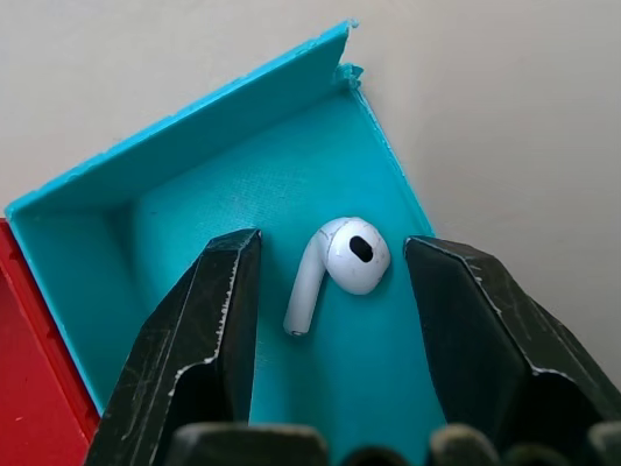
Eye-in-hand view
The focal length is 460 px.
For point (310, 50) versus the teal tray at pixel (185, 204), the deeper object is the teal tray at pixel (185, 204).
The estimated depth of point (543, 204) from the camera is 110 millimeters.
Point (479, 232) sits 108 millimeters from the camera.
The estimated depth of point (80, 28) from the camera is 119 millimeters.
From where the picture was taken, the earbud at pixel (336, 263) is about 101 millimeters away.
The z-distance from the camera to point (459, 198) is 108 millimeters.
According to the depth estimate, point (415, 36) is 111 millimeters from the camera.
